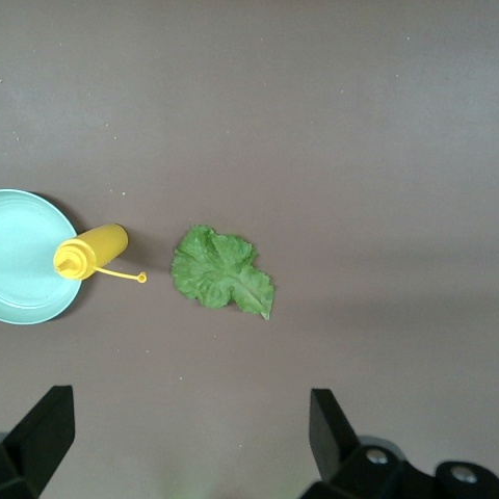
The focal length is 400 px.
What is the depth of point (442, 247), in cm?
56.6
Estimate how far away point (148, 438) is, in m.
0.652
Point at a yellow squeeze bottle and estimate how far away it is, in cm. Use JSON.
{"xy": [81, 257], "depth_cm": 43.5}
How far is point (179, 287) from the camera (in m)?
0.587
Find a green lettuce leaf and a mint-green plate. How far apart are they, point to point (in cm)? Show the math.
Green lettuce leaf: pixel (213, 270), depth ~ 57.3 cm
Mint-green plate: pixel (7, 233), depth ~ 58.1 cm
Offset in the image plane ~ 30.4 cm
Depth offset = 58.1 - 57.3 = 0.8 cm
Distance = sqrt(offset in the image plane**2 + depth offset**2) = sqrt(30.4**2 + 0.8**2) = 30.4 cm
